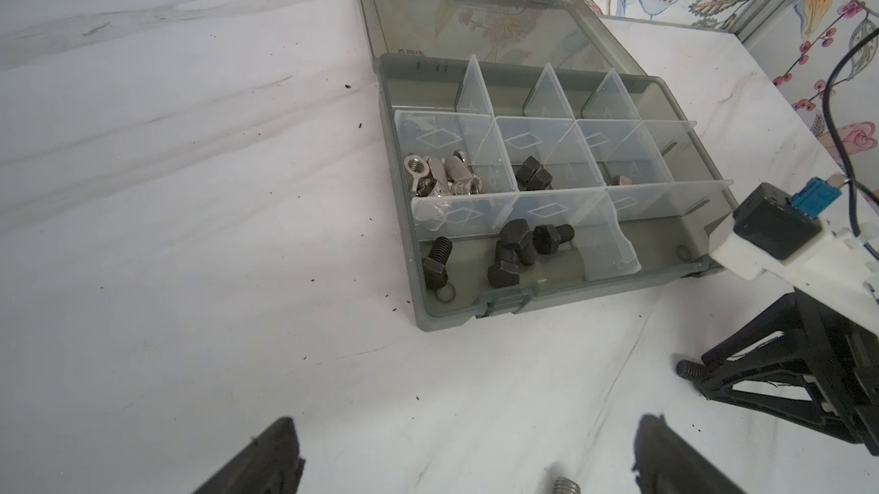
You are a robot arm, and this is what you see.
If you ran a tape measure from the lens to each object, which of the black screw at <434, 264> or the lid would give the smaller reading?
The black screw.
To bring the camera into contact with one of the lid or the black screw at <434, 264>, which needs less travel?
The black screw.
